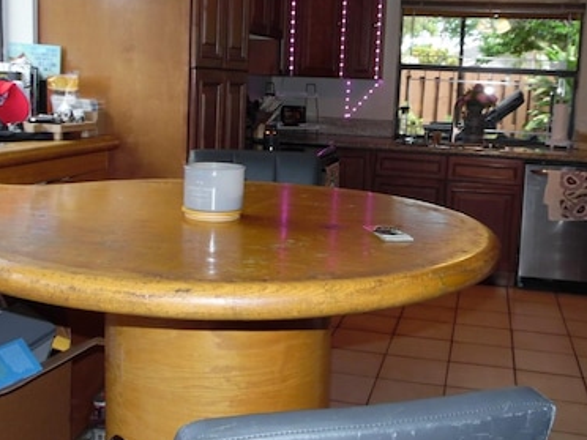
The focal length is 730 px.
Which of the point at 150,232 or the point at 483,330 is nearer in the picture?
the point at 150,232

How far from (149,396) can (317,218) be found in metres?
0.49

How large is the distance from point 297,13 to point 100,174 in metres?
2.73

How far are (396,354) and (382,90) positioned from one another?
2.67 meters

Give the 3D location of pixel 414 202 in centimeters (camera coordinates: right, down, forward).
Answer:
(30, -4, 178)

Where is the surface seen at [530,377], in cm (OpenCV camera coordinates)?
(104, 69, 320)

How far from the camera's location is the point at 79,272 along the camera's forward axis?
1051 mm

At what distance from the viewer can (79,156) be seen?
8.89 feet

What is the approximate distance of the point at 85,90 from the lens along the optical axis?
2.98m

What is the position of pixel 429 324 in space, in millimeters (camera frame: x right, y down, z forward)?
(717, 544, 3838)

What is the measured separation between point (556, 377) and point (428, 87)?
282cm

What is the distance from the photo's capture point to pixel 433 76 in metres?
5.43

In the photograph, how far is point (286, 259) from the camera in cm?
118

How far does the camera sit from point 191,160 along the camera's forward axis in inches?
100

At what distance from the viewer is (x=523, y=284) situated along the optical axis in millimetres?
4740

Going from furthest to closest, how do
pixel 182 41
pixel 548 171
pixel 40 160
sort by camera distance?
pixel 548 171 > pixel 182 41 > pixel 40 160

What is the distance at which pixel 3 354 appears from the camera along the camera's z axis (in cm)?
181

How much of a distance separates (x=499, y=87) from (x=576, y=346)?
233cm

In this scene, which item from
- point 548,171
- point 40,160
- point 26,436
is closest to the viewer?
point 26,436

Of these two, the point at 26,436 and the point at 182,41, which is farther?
the point at 182,41

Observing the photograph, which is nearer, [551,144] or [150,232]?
[150,232]

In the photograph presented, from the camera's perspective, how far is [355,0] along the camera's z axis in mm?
5228

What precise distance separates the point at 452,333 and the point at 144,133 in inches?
73.0
